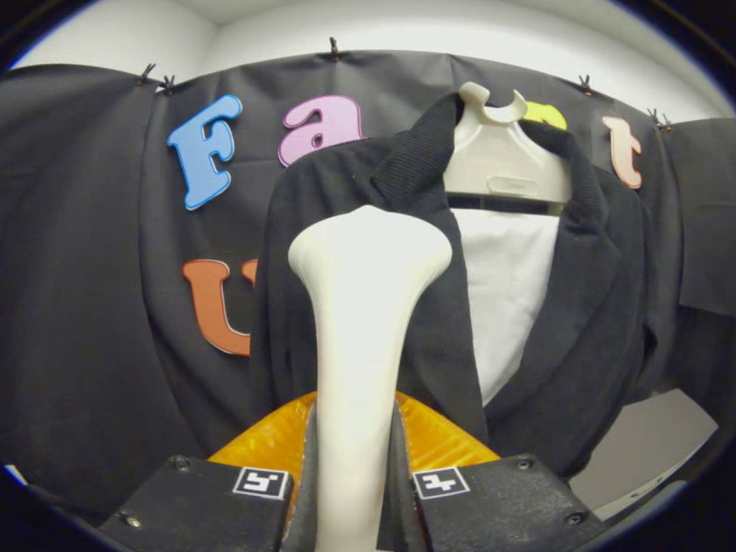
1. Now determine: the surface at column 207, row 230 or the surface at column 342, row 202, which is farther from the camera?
surface at column 207, row 230
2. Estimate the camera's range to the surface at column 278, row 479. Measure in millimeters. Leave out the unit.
61
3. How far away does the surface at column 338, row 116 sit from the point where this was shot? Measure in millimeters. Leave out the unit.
591
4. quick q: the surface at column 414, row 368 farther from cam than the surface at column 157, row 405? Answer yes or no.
no
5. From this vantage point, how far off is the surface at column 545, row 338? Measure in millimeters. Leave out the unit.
184
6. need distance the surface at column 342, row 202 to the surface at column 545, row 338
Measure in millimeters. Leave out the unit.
188
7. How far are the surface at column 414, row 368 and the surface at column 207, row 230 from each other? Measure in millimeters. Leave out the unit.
672
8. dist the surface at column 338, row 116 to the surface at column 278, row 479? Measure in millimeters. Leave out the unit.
721
